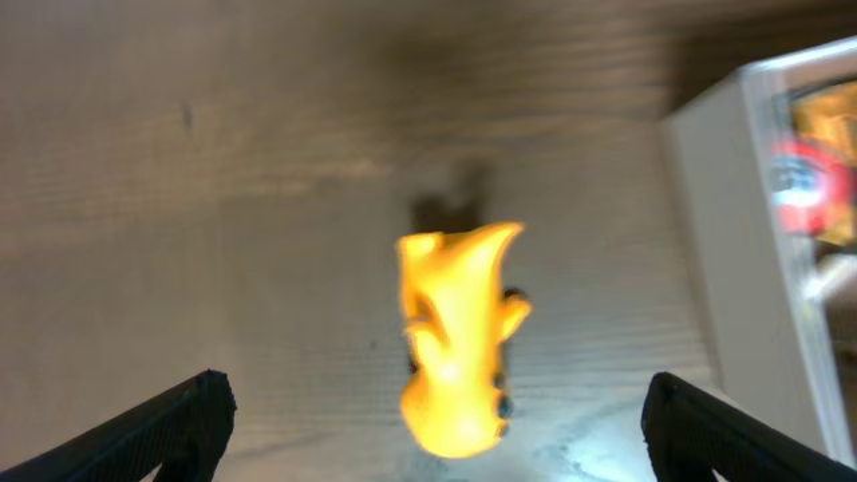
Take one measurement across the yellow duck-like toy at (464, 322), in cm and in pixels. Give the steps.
True span ~ 13.0 cm
Opposite edges: (462, 233), (468, 455)
Span in pixels = sqrt((468 - 462)**2 + (455 - 233)**2) = 222 px
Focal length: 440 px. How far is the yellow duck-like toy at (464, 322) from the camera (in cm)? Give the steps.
Depth = focal length * true span / span in pixels = 440 * 13.0 / 222 = 25.8 cm
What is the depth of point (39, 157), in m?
0.35
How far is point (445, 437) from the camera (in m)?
0.25
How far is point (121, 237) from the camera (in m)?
0.34
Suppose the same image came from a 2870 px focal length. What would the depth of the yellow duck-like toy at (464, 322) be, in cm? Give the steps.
Depth = focal length * true span / span in pixels = 2870 * 13.0 / 222 = 168.1 cm
